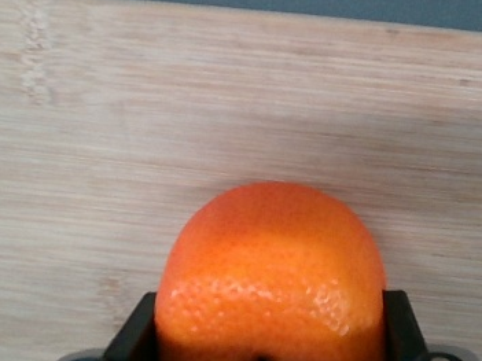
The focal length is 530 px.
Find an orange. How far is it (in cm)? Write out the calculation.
Pixel: (268, 313)
Edge pixels: (155, 313), (382, 317)
Apparent size = sqrt((382 - 155)^2 + (317 - 313)^2) = 227 px
Real size: about 5.8 cm
Distance from the camera = focal length * real size / apparent size = 530 * 5.8 / 227 = 13.5 cm
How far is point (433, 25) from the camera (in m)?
0.171
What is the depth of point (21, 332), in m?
0.195
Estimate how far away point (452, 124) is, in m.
0.167
